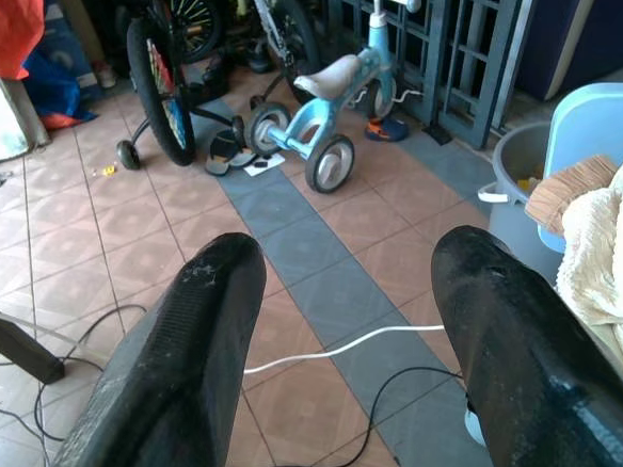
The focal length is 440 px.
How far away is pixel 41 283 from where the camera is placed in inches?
44.47

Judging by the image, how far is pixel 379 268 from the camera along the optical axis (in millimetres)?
1048

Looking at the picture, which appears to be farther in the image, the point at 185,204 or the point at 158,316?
the point at 185,204

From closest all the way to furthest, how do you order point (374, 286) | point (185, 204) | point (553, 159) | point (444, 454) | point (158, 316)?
point (158, 316)
point (553, 159)
point (444, 454)
point (374, 286)
point (185, 204)

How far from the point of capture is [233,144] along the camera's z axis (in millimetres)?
1387

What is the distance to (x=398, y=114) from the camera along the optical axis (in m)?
1.455

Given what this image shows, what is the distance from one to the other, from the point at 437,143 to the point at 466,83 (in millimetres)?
190

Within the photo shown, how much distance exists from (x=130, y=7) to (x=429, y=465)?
144.3 cm

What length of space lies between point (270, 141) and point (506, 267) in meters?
1.309

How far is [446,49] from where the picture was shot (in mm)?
1237

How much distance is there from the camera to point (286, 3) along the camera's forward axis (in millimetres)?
1388

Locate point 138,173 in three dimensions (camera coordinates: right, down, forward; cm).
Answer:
(-55.3, -19.3, 139.2)

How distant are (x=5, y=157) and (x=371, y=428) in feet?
4.883

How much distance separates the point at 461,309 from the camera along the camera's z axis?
0.085 m

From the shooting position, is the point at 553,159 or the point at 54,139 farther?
the point at 54,139

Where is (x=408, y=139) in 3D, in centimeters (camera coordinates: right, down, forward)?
(30.6, -29.9, 136.1)

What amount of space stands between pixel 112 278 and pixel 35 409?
33.1 centimetres

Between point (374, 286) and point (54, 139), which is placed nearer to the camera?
point (374, 286)

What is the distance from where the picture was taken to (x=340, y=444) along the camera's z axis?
2.652 ft

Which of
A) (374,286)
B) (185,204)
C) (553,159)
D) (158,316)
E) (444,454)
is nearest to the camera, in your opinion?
(158,316)

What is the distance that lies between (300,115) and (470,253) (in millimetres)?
1245

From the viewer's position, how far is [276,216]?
1195 mm

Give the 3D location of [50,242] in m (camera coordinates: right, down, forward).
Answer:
(-0.731, 0.025, 1.227)
